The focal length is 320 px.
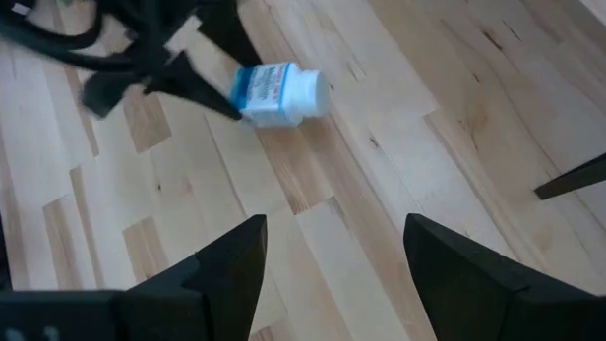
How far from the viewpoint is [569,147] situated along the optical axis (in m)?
0.277

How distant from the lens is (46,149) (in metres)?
0.398

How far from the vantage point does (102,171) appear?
1.222 ft

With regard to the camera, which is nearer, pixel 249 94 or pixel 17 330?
pixel 17 330

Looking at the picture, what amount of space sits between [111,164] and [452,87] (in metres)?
0.380

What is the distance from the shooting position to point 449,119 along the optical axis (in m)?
0.306

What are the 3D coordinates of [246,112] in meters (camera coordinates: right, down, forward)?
(-0.048, -0.049, 0.276)

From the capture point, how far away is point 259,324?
293 millimetres

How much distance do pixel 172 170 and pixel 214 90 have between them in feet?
0.438

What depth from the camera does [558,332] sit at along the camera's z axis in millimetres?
47

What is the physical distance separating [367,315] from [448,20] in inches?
12.05

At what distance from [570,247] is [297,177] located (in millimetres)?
243

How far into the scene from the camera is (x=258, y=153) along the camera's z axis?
33.8cm

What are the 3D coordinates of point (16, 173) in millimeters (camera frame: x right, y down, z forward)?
(-353, 4, 398)

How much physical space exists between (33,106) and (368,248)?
0.457 metres

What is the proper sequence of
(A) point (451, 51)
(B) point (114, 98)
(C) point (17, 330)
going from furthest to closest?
(A) point (451, 51) > (B) point (114, 98) > (C) point (17, 330)

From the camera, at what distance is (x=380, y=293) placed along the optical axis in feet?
0.915

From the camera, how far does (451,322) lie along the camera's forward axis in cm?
7.7

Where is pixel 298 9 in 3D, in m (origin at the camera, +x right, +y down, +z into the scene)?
(-0.005, -0.188, 0.375)

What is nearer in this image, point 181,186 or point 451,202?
point 451,202

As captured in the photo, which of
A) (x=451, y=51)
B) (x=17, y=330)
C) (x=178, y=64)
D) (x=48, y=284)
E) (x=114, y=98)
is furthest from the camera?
(x=48, y=284)

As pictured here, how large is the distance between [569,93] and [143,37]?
36.4cm

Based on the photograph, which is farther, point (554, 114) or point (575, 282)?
point (554, 114)
